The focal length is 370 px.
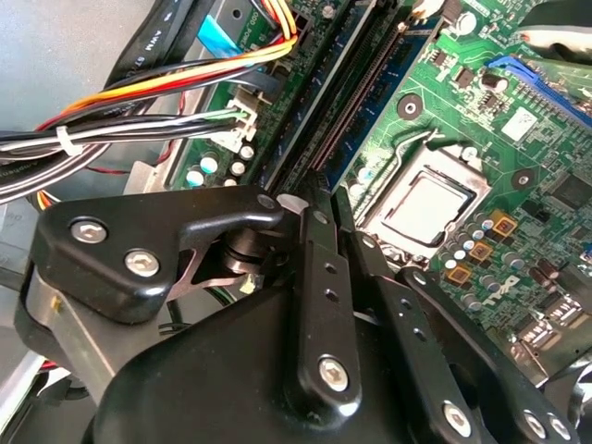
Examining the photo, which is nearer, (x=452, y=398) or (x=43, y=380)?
(x=452, y=398)

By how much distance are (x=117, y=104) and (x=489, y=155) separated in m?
0.165

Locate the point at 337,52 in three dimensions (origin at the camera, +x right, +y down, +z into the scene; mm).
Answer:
(16, -63, 138)

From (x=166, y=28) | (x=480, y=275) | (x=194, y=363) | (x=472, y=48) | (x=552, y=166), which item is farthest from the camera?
(x=480, y=275)

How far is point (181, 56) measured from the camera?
0.112 metres

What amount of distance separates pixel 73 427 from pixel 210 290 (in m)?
0.106

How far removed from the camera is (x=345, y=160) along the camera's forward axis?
16.1 cm

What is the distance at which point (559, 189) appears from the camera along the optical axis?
18.9 centimetres

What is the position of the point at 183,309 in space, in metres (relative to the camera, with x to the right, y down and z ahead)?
(-0.071, 0.058, 0.235)

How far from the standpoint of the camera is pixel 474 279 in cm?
22.1

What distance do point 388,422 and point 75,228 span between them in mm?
71

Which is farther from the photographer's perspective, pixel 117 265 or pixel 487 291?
pixel 487 291

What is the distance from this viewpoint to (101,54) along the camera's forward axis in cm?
16.4

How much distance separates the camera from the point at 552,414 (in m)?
0.085

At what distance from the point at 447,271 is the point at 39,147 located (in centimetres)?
20.0

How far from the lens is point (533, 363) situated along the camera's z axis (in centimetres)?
23.5

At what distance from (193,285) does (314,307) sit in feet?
0.132

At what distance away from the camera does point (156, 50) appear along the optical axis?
0.105m

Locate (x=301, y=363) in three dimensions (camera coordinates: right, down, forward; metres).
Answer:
(0.001, 0.025, 0.065)

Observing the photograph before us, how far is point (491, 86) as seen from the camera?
156 millimetres

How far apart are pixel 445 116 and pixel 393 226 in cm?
5.9

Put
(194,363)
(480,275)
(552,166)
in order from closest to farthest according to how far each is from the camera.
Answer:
(194,363)
(552,166)
(480,275)
